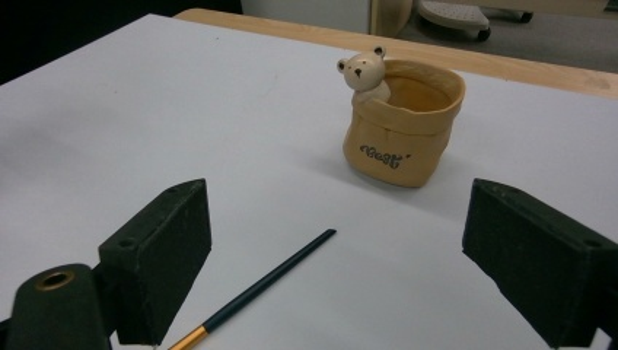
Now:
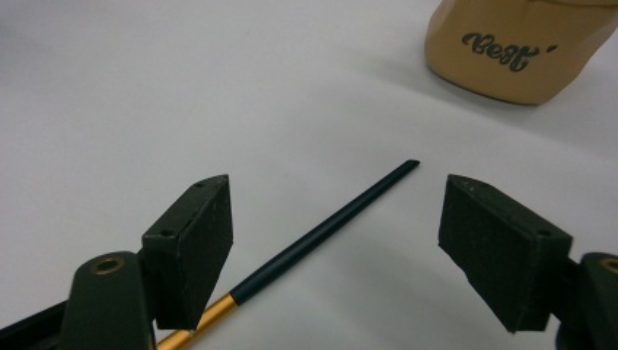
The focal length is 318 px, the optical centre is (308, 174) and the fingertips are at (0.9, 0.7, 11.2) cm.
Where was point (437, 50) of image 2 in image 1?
[350, 153]
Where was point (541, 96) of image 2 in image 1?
[417, 182]
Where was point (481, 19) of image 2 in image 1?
[366, 138]
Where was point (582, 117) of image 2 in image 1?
[447, 195]
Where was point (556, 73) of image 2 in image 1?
[418, 169]
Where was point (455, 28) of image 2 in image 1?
[355, 141]
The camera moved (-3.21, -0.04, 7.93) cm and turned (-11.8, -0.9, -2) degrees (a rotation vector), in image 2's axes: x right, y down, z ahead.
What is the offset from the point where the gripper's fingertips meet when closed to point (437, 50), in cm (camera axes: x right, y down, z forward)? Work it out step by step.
Match in image 1: (350, 153)
Lens distortion: small
Without the rotation = (350, 153) rotated by (11.8, 0.9, 2) degrees = (359, 87)
Shift in x = 359 - 437 = -78 px
Pixels from centre = 359 - 308 = 51 px
Depth = (focal length * move right - pixels from centre * move ahead) / shift = (318 * (-3.21) - 51 * 7.93) / (-78) = (-1020.78 - 404.43) / (-78) = -1425.21 / (-78) = 18.3 cm
Right of the camera ≈ 7.5 cm
Down from the camera ≈ -7.2 cm
Offset = (right, down, depth) - fingertips = (7.5, -7.2, 18.3) - (0.9, 0.7, 11.2) = (6.6, -7.9, 7.1) cm
Between the fingers? no
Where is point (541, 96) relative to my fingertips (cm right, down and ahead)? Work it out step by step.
Match in image 1: (417, 182)
Lens distortion: small
Without the rotation = (417, 182) rotated by (11.8, 0.9, 2) degrees = (425, 120)
Shift in x = 425 - 541 = -116 px
Pixels from centre = 425 - 308 = 117 px
Depth = (focal length * move right - pixels from centre * move ahead) / shift = (318 * (-3.21) - 117 * 7.93) / (-116) = (-1020.78 - 927.81) / (-116) = -1948.59 / (-116) = 16.8 cm
Right of the camera ≈ 12.5 cm
Down from the camera ≈ -4.2 cm
Offset = (right, down, depth) - fingertips = (12.5, -4.2, 16.8) - (0.9, 0.7, 11.2) = (11.6, -4.9, 5.6) cm
Between the fingers? no
